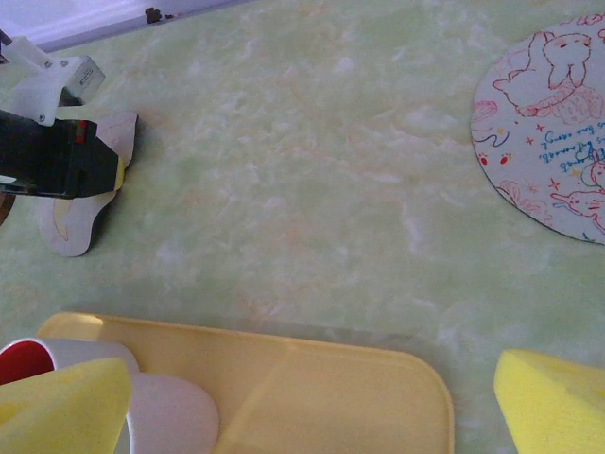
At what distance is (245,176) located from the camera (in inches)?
13.66

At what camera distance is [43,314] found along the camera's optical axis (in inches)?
15.11

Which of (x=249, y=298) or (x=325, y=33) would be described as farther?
(x=325, y=33)

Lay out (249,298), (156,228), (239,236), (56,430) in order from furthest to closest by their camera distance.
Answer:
(156,228) → (239,236) → (249,298) → (56,430)

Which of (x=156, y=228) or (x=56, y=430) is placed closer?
(x=56, y=430)

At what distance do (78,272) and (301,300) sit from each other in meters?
0.25

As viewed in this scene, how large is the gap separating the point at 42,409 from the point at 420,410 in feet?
0.73

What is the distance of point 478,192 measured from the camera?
0.27m

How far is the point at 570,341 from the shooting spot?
221 millimetres

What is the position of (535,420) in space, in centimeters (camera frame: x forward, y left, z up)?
(7.8, -5.0, -4.2)

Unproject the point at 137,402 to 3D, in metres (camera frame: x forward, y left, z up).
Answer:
(0.203, 0.093, -0.097)

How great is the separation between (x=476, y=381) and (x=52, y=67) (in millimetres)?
417

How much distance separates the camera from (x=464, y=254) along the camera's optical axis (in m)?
0.26

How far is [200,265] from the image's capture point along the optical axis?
332mm

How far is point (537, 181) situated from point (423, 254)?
0.308 feet

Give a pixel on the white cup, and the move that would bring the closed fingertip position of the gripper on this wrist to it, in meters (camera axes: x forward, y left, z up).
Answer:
[165, 416], offset (0.121, 0.083, -0.074)

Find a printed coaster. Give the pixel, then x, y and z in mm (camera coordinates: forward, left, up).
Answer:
(549,142), at (261, -175, 61)

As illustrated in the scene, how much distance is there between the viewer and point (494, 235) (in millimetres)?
254

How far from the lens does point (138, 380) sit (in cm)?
22.3
